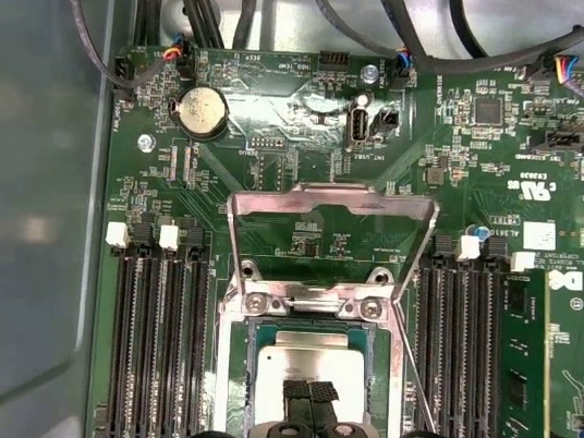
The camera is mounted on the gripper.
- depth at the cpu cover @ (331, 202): 12.4cm.
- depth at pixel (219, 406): 17.4cm.
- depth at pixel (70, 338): 16.2cm.
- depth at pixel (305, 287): 17.6cm.
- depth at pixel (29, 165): 13.2cm.
